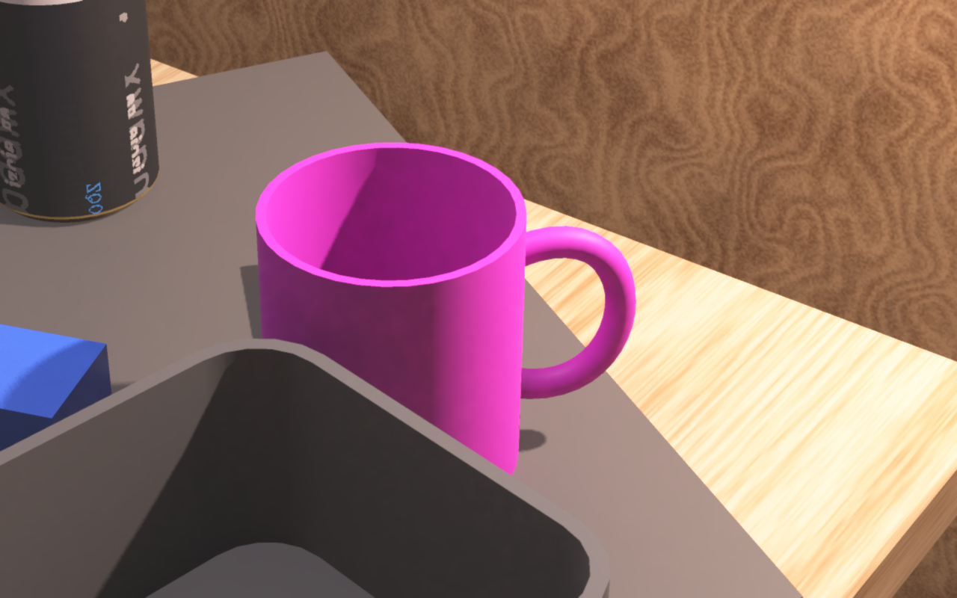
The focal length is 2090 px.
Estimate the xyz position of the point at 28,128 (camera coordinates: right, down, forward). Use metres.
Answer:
(-0.163, -0.062, 0.759)

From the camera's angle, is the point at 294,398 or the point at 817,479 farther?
the point at 817,479

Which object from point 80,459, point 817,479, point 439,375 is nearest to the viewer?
point 80,459

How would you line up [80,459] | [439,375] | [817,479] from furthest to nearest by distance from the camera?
1. [817,479]
2. [439,375]
3. [80,459]

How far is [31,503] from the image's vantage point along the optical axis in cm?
56.2

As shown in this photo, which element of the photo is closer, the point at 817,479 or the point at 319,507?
the point at 319,507

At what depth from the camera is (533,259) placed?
63.8 cm

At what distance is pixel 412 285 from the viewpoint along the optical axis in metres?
0.593

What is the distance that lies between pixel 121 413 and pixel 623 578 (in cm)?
16.0

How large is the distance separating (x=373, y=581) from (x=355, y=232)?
0.396 ft

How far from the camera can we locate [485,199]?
25.68 inches

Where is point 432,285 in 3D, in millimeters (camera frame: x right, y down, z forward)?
(-13, -4, 595)

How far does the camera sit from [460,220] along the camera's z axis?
0.665 meters

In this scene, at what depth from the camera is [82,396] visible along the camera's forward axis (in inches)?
26.38

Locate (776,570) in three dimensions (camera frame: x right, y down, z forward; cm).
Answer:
(9.0, 8.2, 63.1)

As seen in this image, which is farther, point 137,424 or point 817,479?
point 817,479

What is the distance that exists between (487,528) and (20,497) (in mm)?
125

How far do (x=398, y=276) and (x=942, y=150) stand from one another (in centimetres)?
38.9

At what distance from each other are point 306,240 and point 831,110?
41.8 centimetres

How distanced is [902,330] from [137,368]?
467 mm

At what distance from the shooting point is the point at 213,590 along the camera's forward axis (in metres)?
0.616

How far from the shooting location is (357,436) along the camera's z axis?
0.586 m

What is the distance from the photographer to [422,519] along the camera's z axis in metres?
0.578
